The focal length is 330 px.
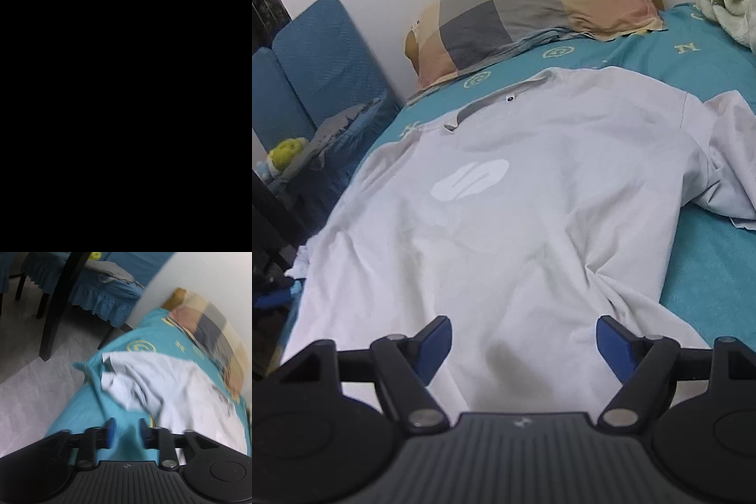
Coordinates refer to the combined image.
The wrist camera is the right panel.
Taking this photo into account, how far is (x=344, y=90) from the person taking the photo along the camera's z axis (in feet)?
3.579

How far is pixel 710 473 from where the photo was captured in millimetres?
38

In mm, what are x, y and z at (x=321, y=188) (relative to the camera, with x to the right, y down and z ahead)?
(-606, -205, 969)

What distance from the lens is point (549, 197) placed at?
10.53 inches

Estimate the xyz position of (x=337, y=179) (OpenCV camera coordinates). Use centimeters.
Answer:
(-54.1, -22.9, 96.3)

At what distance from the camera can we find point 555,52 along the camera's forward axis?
2.082 ft

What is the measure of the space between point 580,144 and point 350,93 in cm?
116.9

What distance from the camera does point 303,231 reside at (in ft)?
2.645

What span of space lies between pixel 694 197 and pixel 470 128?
0.342 meters

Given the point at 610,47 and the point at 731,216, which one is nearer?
the point at 731,216

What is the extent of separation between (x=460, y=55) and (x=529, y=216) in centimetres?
70.3

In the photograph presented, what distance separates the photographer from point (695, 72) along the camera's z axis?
38.3 centimetres

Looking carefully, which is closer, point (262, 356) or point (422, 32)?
point (422, 32)

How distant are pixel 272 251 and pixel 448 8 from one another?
120.8cm

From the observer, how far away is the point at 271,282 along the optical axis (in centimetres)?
33.0

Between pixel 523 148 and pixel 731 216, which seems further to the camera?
pixel 523 148

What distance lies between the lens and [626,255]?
206mm
